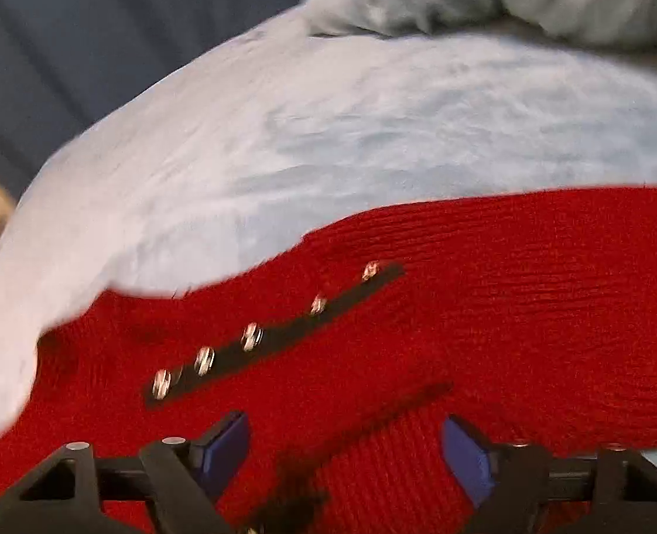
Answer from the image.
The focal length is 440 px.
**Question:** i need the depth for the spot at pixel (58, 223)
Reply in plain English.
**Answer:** The camera sees the spot at pixel (58, 223) at a depth of 25.3 in.

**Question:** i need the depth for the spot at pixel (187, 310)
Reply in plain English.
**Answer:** The camera sees the spot at pixel (187, 310) at a depth of 10.7 in.

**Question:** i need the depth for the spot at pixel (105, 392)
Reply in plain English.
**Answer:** The camera sees the spot at pixel (105, 392) at a depth of 10.4 in.

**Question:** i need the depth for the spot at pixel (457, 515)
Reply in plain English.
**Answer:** The camera sees the spot at pixel (457, 515) at a depth of 5.7 in.

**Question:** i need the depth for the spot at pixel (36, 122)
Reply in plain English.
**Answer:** The camera sees the spot at pixel (36, 122) at a depth of 39.0 in.

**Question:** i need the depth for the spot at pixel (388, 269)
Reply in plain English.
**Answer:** The camera sees the spot at pixel (388, 269) at a depth of 9.1 in.

